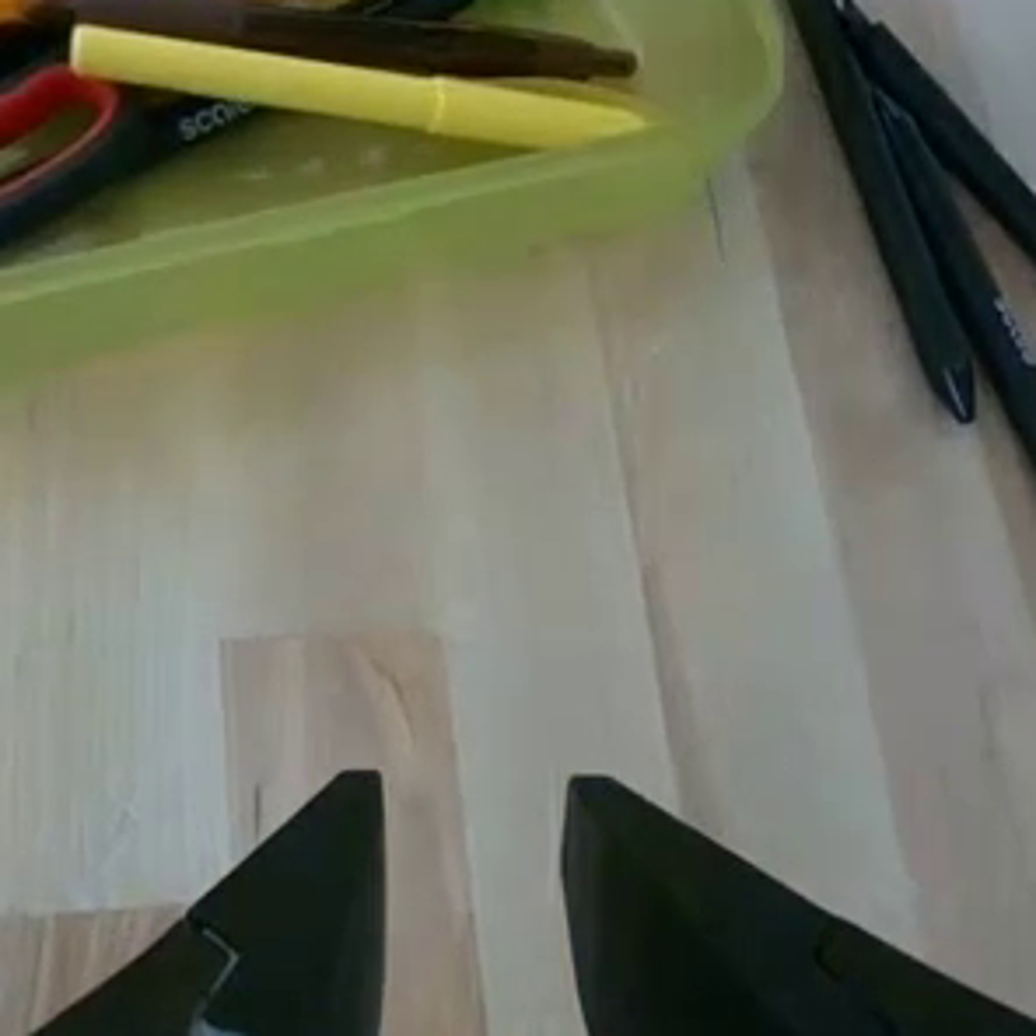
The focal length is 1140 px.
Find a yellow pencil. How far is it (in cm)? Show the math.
Pixel: (365, 85)
Edge pixels: (70, 45), (623, 135)
Span in the image = sqrt((623 - 70)^2 + (135 - 45)^2) = 560 px
Real span: about 12.1 cm
Depth = focal length * real span / span in the image = 1140 * 12.1 / 560 = 24.6 cm
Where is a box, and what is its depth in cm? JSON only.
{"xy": [190, 281], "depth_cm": 23.1}
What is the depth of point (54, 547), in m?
0.217
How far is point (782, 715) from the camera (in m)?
0.233
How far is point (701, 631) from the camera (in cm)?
23.5
